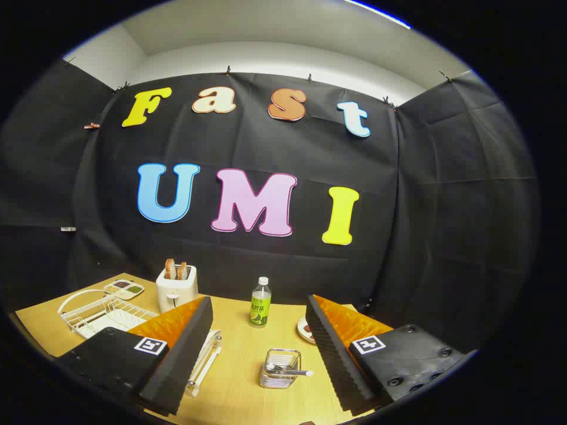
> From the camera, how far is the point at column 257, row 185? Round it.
around 78 cm
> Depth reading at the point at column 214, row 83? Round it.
around 74 cm
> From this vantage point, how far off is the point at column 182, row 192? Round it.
around 72 cm
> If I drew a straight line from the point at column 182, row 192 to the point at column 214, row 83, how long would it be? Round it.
around 69 cm
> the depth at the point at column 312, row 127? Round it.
around 83 cm
